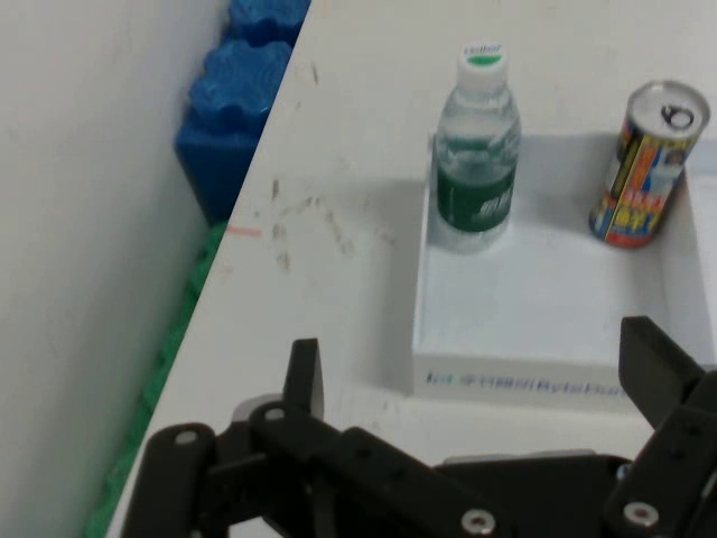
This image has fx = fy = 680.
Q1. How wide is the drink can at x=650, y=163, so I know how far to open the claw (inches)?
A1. 1.9

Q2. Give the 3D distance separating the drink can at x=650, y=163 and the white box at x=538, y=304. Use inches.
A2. 5.3

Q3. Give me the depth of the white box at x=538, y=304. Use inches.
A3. 21.2

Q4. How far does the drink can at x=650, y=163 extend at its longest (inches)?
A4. 5.4

